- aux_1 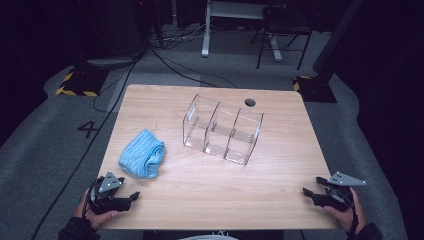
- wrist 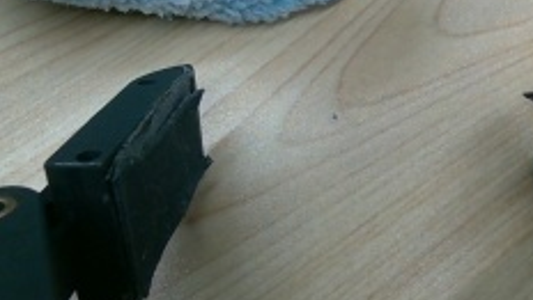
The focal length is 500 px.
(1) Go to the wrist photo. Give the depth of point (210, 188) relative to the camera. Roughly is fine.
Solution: 10 centimeters.
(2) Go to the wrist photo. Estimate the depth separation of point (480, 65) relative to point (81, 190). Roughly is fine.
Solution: 4 centimeters.
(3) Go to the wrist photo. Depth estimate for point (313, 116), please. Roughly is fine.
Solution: 11 centimeters.
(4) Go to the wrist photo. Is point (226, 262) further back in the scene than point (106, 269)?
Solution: Yes.
